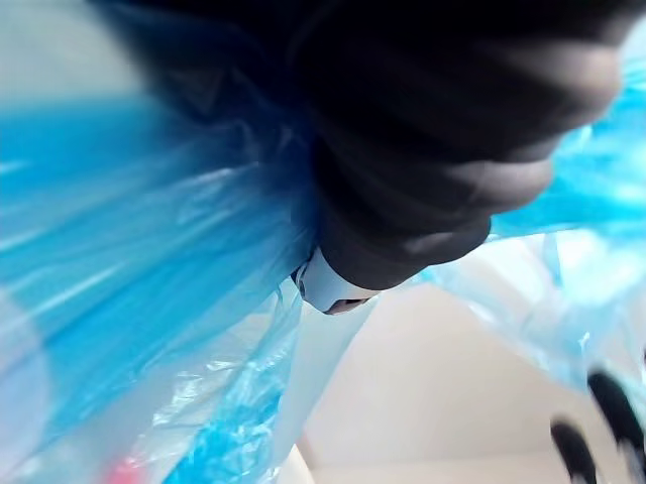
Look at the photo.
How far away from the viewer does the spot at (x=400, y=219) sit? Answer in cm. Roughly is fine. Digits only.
8
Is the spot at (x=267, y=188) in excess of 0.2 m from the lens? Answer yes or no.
No.
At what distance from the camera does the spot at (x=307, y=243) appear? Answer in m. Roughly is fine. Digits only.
0.11
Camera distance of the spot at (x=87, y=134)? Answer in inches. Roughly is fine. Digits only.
2
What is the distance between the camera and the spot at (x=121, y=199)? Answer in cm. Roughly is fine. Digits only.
7
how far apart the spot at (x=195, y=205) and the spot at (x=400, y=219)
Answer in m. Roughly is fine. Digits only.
0.05
